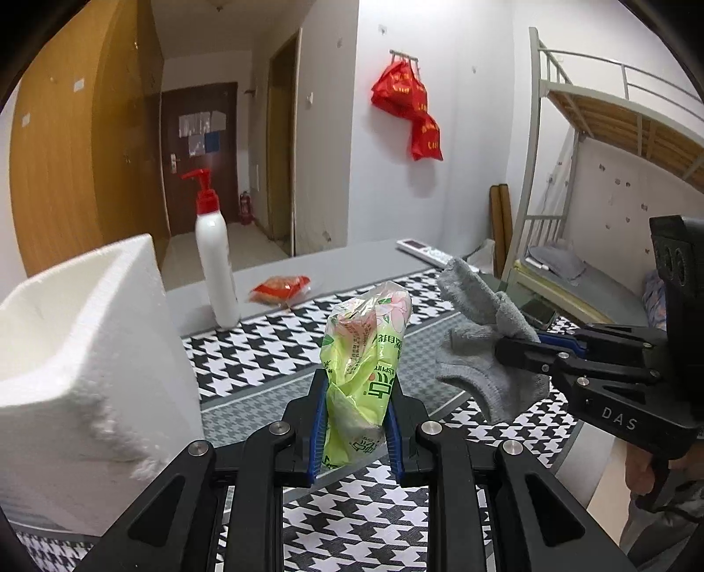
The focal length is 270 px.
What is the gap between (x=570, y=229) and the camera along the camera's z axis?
1.59 metres

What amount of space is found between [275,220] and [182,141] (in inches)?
72.15

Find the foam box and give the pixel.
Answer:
(84, 352)

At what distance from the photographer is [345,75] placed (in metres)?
1.02

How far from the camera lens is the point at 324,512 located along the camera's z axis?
0.504 ft

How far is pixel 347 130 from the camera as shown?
1175 mm

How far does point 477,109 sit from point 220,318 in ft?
6.94

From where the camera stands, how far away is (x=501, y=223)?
2.04m

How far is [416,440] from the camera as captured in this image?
0.08 meters

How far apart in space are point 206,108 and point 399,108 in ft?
9.57

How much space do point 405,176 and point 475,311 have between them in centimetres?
148.1

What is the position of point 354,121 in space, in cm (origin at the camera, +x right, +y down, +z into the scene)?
(0.0, -91.3, 111.6)

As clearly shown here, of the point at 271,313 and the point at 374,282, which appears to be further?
the point at 374,282

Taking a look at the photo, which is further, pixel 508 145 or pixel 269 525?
pixel 508 145

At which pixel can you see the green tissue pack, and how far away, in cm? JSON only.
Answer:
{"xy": [365, 365], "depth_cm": 10.3}

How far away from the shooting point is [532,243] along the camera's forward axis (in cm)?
135.2

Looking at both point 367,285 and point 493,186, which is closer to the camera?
point 367,285

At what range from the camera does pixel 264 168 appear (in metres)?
2.49

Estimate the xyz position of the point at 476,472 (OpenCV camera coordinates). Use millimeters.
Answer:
(36, 49, 63)
